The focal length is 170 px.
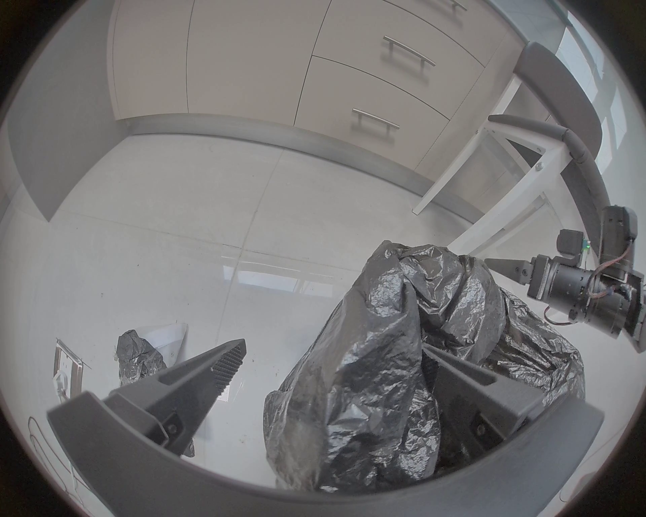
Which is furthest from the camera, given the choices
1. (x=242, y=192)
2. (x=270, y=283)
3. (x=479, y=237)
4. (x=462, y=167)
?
(x=462, y=167)

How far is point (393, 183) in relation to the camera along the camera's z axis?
0.69m

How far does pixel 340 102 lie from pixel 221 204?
0.44 m

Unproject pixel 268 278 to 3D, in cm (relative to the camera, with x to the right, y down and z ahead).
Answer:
(-10.3, 3.9, 32.4)

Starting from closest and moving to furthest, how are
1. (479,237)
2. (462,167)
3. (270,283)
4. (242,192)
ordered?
(479,237)
(270,283)
(242,192)
(462,167)

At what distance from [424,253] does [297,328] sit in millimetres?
260

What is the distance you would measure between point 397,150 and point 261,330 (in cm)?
65.2

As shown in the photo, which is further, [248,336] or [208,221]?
[208,221]

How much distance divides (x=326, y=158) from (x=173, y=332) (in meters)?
0.70

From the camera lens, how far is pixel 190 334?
0.23m

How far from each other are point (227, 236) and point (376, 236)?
1.245ft

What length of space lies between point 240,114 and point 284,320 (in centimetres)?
61.1

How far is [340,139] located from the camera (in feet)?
1.65

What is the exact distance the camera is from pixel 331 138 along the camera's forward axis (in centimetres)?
51.0

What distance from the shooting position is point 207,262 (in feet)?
0.98

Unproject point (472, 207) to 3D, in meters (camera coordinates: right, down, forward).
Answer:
(0.776, -0.264, 0.708)

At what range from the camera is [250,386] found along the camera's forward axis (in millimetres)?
221

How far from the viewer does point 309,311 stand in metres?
0.32

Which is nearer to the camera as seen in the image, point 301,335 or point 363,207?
point 301,335

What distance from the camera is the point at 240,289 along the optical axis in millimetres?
297

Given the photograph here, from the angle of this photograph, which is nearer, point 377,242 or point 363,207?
point 377,242

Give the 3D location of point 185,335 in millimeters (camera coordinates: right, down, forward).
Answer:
(-227, 126, 226)

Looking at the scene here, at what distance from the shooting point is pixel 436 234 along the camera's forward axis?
0.59 meters
